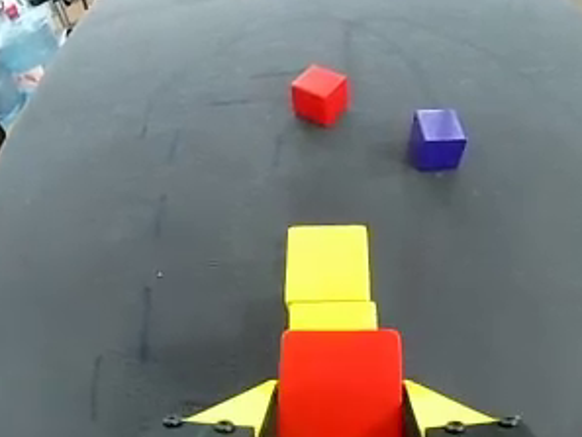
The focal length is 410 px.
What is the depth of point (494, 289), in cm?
24.0
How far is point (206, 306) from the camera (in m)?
0.24
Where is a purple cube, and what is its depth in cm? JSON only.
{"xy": [439, 142], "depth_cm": 26.2}
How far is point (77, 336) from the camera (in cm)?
22.3
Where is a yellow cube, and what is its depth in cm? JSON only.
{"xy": [326, 255], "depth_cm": 15.2}
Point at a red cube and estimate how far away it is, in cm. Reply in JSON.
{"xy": [322, 93], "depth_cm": 28.6}
